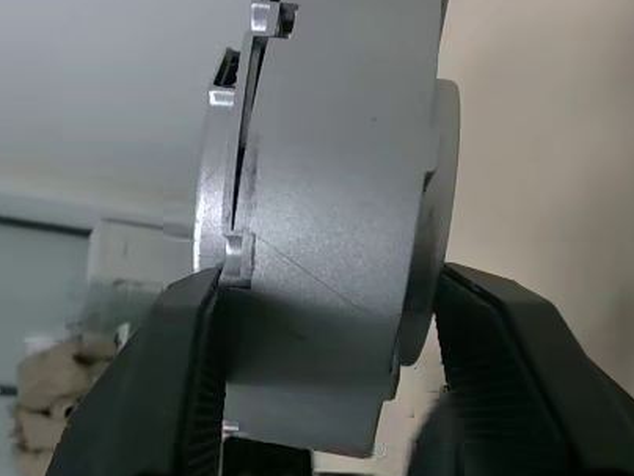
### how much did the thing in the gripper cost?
can't tell from the photo

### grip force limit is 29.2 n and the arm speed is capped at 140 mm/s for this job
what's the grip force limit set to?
29.2 n

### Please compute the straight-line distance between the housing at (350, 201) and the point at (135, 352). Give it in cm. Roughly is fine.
4

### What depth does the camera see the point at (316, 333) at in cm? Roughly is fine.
9

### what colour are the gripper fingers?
black

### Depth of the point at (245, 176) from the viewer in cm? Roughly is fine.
9

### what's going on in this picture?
two dark gripper fingers are holding a grey, metallic-looking object, with a pale surface and some blurry clutter behind it.

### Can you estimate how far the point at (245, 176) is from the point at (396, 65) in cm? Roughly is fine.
3

